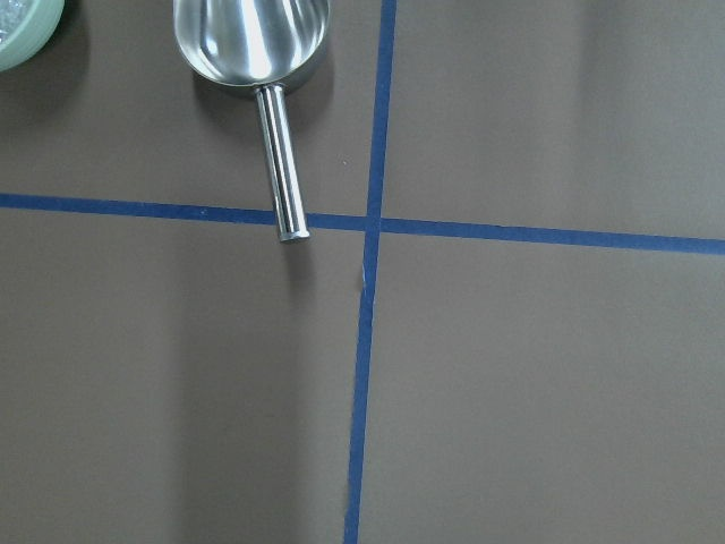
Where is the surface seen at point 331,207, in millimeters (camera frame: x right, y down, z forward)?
(-23, -43, 363)

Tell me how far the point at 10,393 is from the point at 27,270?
3.50 inches

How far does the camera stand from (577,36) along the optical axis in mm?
356

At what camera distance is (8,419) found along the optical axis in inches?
14.61

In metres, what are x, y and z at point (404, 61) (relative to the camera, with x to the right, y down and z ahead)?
(0.028, -0.143, 0.359)

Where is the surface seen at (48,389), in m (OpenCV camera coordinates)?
(-0.224, 0.084, 0.370)

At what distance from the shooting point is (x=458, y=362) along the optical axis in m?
0.36

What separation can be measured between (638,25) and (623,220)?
0.13 metres

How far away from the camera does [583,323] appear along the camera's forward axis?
0.36 metres

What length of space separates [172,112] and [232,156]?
5.2 cm

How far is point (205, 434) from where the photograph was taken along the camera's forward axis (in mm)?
369

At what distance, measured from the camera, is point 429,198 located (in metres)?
0.36

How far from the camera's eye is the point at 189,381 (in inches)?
14.49

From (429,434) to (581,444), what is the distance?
0.10 metres

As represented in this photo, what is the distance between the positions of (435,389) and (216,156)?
22.2 centimetres

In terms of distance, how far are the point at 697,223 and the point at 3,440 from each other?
50.9 cm

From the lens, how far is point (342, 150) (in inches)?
14.22

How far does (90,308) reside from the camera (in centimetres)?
36.8
